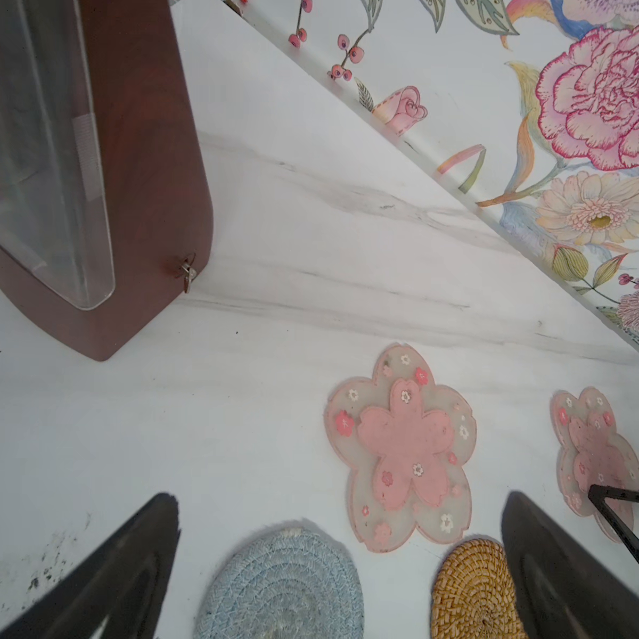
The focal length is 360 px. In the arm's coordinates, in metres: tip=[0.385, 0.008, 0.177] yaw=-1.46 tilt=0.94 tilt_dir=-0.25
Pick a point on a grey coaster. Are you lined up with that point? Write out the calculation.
Grey coaster: at (277, 586)
Spot straight below the gripper: (223, 489)
Offset right in the image ~ 0.040 m
Offset up in the image ~ -0.054 m
Image right, in the arm's axes = (cos(yaw), sin(yaw)) = (cos(-1.46), sin(-1.46)) = (0.111, -0.994)
Image up, in the arm's axes = (-sin(yaw), cos(yaw)) = (0.994, 0.111)
Move = offset right * image right + offset up * image up = 0.040 * (0.111, -0.994) + (-0.054) * (0.994, 0.111) = (-0.049, -0.046) m
Target = tip + move = (0.385, 0.008) + (-0.049, -0.046) = (0.336, -0.038) m
Distance to move = sqrt((-0.049)**2 + (-0.046)**2) = 0.067 m
Lined up (within 0.02 m)? 0.067 >= 0.02, so no
